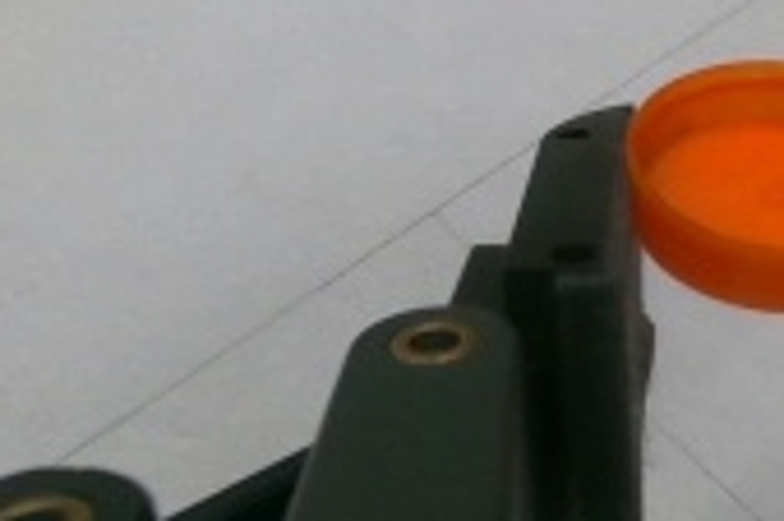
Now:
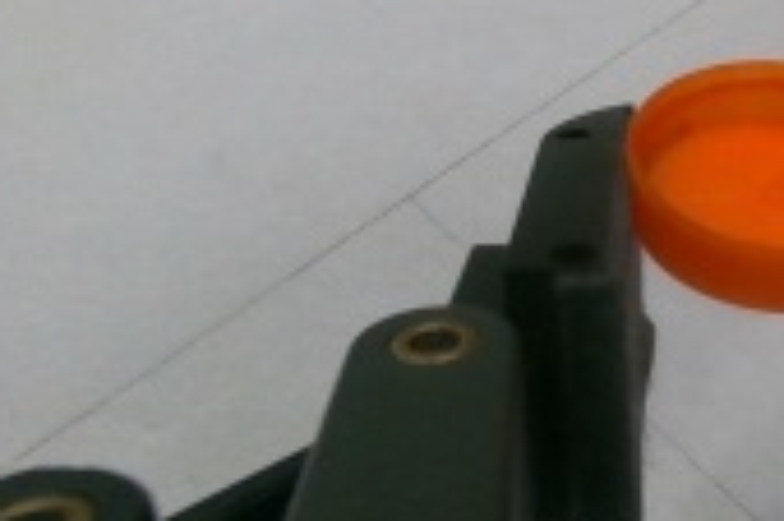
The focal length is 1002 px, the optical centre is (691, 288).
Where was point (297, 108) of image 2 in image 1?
[324, 127]
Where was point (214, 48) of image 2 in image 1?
[244, 69]
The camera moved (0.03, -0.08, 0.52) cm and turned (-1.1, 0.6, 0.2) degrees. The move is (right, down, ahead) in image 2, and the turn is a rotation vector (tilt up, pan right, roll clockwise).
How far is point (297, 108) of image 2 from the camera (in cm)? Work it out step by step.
Match in image 1: (324, 127)
Lens distortion: small
With the camera's turn undone = (324, 127) rotated by (1.1, -0.6, -0.2) degrees = (310, 108)
Shift in x = 310 − 297 = 13 px
Pixels from centre = 310 − 691 = -381 px
Depth = (focal length × move right − pixels from centre × move ahead) ÷ shift = (1002 × 0.03 − (-381) × 0.52) ÷ 13 = (30.06 − (-198.12)) ÷ 13 = 228.18 ÷ 13 = 17.6 cm
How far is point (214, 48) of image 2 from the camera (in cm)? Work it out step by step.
Match in image 1: (244, 69)
Lens distortion: small
With the camera's turn undone = (244, 69) rotated by (1.1, -0.6, -0.2) degrees = (229, 49)
Shift in x = 229 − 214 = 15 px
Pixels from centre = 229 − 691 = -462 px
Depth = (focal length × move right − pixels from centre × move ahead) ÷ shift = (1002 × 0.03 − (-462) × 0.52) ÷ 15 = (30.06 − (-240.24)) ÷ 15 = 270.3 ÷ 15 = 18.0 cm
